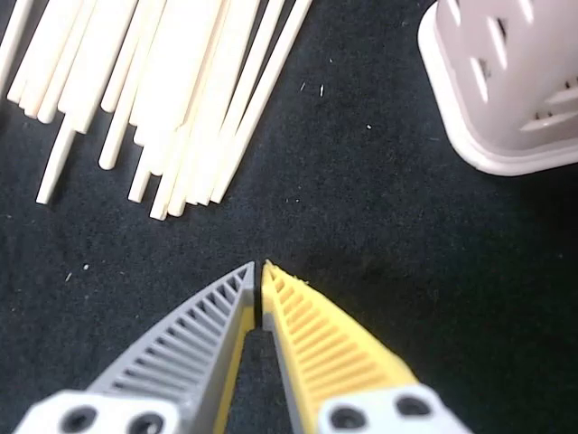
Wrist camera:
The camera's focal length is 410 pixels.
Measured from the camera, point (126, 222) sits behind point (494, 278) by 25 mm.
The depth at point (356, 195) is 147 mm.
The estimated distance from point (126, 222) to point (494, 278) is 133 mm.
From the lens, point (475, 393) is about 130 mm away.
